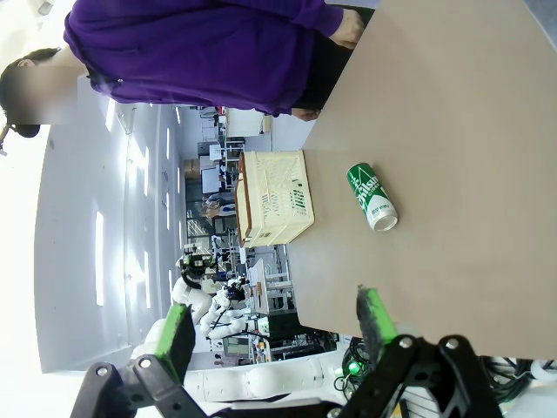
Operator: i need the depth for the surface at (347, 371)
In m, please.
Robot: 0.941 meters
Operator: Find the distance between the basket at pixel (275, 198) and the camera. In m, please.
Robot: 0.957 meters
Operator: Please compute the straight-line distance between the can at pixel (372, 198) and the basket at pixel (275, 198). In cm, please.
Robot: 46.0 centimeters
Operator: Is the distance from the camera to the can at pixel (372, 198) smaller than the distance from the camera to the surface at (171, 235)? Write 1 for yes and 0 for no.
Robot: 1
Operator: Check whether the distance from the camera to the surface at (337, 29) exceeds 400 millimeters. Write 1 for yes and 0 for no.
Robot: 1
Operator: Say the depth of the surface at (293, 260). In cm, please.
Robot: 125.7 centimeters
